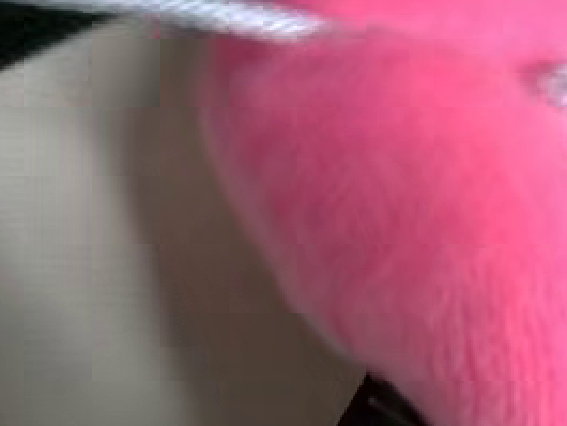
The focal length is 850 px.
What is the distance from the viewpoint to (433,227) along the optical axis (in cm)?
7.0

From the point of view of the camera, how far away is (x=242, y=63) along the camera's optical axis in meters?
0.07

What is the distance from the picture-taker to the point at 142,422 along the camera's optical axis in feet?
0.31

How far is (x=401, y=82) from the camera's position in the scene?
0.229 feet

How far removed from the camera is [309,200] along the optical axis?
69mm

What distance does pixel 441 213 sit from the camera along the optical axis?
0.07 m

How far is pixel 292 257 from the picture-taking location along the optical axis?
65 mm

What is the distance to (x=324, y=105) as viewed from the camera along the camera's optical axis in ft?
0.24

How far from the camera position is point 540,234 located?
0.07 metres

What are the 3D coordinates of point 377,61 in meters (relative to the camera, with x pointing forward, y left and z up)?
(0.072, -0.008, 0.013)

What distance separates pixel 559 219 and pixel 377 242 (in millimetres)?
18

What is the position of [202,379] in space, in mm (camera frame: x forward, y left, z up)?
(96, 9, -18)

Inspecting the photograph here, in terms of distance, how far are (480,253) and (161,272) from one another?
0.04 meters

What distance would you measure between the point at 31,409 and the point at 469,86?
5.9 cm

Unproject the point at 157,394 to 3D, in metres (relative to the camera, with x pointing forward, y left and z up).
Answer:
(0.096, 0.013, -0.020)
